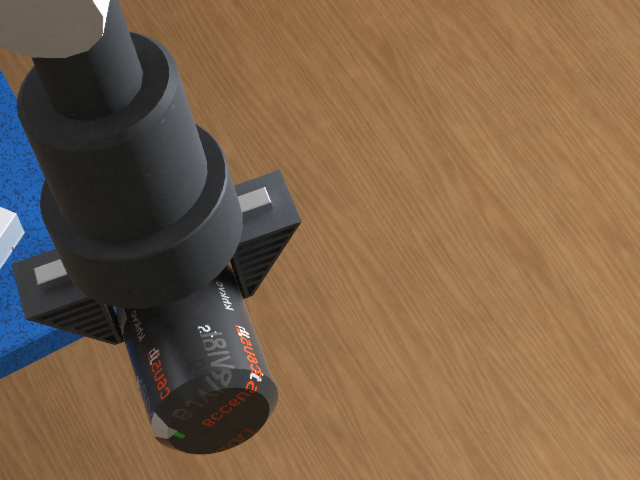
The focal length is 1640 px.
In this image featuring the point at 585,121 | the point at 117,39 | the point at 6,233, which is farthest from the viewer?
the point at 585,121

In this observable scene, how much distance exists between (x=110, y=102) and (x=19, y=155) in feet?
1.759

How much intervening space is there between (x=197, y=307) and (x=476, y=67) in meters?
1.416

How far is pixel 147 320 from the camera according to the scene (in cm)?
75.7

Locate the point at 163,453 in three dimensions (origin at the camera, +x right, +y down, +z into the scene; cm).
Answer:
(-17.9, 24.4, 187.2)

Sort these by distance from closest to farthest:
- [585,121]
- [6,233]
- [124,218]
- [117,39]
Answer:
[117,39] → [124,218] → [6,233] → [585,121]

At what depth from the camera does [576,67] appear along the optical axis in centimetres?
211.1

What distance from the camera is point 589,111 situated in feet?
6.808

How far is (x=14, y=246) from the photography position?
1.132m

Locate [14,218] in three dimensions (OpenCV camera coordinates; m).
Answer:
(-0.208, -0.015, 1.117)

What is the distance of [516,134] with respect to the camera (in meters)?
2.064

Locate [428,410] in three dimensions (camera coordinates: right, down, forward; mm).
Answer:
(124, 196, 1878)

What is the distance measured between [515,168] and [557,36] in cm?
21.4

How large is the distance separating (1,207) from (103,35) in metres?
0.511

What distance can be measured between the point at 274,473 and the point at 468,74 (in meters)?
0.599

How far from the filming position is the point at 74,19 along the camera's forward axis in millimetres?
602

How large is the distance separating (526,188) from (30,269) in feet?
4.362

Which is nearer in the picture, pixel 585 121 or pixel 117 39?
pixel 117 39

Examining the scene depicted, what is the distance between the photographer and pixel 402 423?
1.872 m

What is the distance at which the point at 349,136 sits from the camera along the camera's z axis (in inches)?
81.86

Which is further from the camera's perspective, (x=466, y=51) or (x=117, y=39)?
(x=466, y=51)

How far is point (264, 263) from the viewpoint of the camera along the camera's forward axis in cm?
76.7

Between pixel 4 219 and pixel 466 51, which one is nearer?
pixel 4 219
